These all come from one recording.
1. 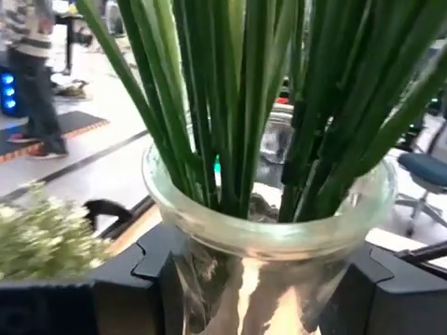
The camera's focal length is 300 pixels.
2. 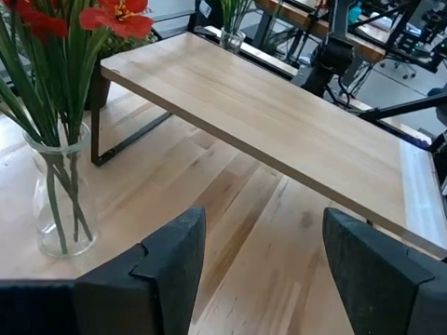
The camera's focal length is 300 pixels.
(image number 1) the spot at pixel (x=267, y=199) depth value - 8.4 cm
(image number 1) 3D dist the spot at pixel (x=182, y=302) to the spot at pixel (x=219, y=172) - 3.9 cm
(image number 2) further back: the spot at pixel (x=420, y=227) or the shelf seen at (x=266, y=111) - The shelf seen at (x=266, y=111)
